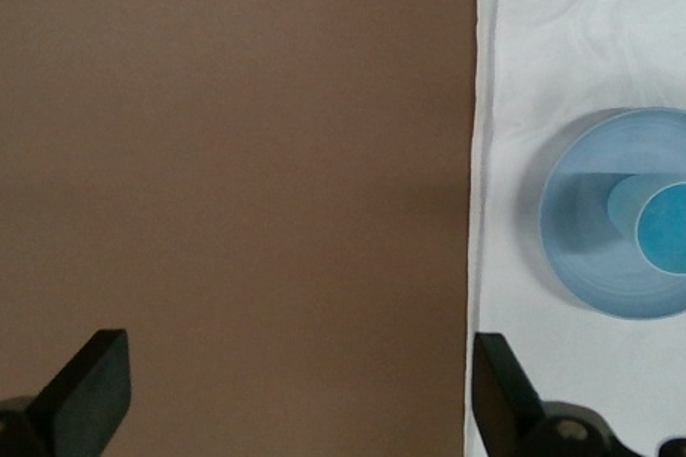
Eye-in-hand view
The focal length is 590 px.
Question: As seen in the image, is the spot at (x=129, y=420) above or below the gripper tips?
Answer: below

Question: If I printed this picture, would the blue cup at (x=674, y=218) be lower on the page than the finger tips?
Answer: no

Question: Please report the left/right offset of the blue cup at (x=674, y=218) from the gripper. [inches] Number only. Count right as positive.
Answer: +11.7

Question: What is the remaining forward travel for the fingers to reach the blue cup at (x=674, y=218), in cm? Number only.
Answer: 32.7

